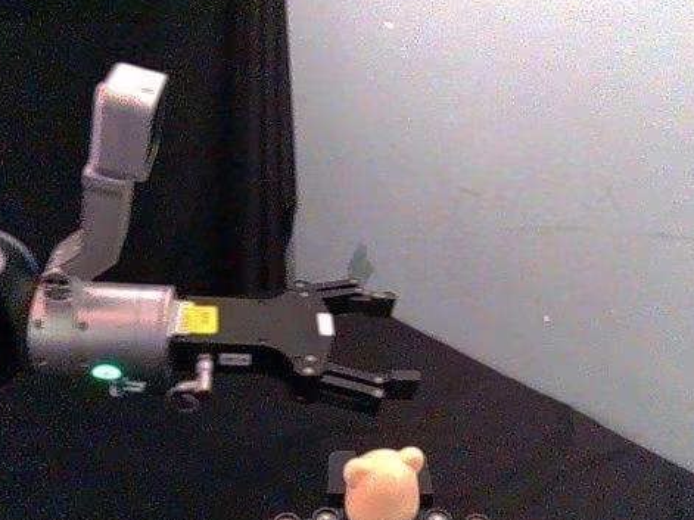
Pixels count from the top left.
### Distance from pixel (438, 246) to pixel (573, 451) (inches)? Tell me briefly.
The direct distance between pixel (573, 451) and pixel (438, 246) works out to 12 in.

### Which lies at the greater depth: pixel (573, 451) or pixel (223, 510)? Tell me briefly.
Looking at pixel (573, 451) and pixel (223, 510), the one further back is pixel (573, 451).

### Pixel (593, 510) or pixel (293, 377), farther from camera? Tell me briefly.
Of the two, pixel (593, 510) and pixel (293, 377), the farther is pixel (593, 510).

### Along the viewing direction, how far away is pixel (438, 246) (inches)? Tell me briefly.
Pixel (438, 246) lies at roughly 27 in from the camera.

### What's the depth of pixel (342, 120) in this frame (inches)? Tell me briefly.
Pixel (342, 120) is at a depth of 34 in.

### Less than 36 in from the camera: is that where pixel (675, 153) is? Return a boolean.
true

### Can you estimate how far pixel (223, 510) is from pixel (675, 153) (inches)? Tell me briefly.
The 3D distance between pixel (675, 153) and pixel (223, 510) comes to 17 in.

